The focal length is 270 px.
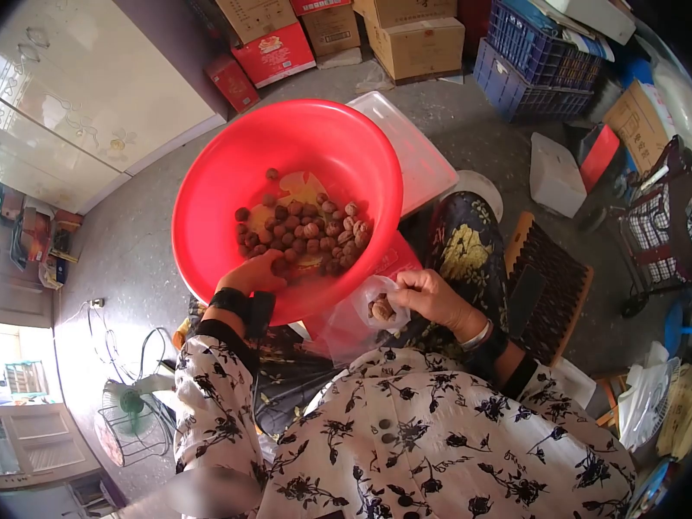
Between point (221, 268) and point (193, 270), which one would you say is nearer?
point (193, 270)

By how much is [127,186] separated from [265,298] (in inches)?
66.94

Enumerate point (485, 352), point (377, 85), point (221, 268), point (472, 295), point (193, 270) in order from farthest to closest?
point (377, 85) → point (221, 268) → point (193, 270) → point (472, 295) → point (485, 352)

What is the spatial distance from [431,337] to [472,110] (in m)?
1.081

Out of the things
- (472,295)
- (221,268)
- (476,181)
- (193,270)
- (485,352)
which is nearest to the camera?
(485,352)

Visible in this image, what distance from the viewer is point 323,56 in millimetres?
1119

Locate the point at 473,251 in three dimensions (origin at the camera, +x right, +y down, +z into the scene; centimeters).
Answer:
(21.4, -1.4, 41.0)

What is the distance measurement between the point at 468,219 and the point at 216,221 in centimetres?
54.0

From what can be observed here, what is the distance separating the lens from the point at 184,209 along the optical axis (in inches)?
20.37

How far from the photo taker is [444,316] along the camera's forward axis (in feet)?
1.169

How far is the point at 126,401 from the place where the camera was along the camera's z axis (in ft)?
2.053

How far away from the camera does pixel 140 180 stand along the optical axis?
50.35 inches

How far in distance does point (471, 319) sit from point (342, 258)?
10.91 inches

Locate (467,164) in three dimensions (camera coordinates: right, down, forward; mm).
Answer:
(481, -371, 924)

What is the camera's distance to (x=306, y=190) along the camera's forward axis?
0.639 m

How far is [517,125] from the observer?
3.055 feet

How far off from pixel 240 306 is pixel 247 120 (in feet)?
1.481

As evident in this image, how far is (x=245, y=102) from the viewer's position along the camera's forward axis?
1.153 m

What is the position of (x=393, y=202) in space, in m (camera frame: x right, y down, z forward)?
(0.079, -0.092, 0.424)

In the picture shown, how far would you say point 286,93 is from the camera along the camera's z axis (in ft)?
3.838

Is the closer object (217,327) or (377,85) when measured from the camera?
(217,327)

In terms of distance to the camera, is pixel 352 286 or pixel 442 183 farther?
pixel 442 183

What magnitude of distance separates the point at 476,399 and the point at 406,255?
358 mm
